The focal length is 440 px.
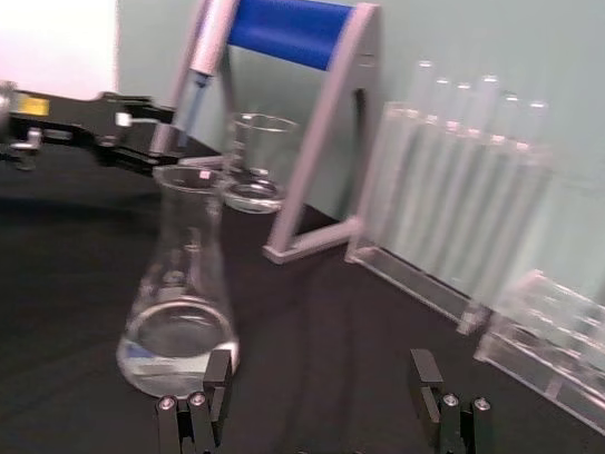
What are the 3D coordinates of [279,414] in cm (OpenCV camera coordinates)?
(-1.6, 12.9, 30.2)

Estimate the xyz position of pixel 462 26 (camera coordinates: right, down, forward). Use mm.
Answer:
(165, -207, 447)

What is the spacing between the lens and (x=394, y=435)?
303 millimetres

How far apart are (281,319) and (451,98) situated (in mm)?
262

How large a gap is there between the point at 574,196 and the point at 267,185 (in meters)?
0.352

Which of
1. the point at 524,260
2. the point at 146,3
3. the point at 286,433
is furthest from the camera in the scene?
the point at 146,3

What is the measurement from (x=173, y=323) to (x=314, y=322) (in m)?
0.153

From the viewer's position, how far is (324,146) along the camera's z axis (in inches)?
17.90

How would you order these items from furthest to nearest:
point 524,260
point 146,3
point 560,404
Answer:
point 146,3
point 524,260
point 560,404

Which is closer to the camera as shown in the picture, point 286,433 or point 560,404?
point 286,433

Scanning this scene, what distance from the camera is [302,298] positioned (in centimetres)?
42.9

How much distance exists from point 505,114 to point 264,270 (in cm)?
27.5

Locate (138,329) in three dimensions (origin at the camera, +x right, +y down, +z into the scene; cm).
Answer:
(-10.6, 6.7, 28.4)

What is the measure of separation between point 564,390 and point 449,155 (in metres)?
0.250

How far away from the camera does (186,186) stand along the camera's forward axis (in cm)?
28.3

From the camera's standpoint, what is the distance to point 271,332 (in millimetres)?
378

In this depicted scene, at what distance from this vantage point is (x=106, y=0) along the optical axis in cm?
99.4

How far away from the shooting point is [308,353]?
1.187ft

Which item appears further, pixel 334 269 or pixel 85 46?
pixel 85 46

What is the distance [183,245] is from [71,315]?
15.1 centimetres

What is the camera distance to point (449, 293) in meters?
0.479

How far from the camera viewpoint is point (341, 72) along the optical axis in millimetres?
431

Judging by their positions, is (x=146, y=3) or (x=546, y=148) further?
(x=146, y=3)
